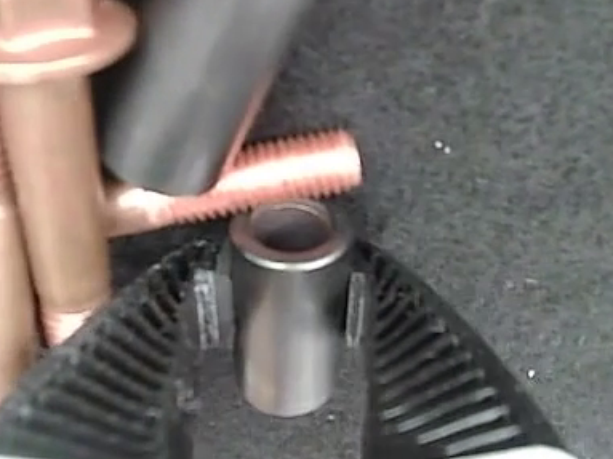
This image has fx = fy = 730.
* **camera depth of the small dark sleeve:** 11.9 cm
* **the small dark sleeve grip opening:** 1.9 cm
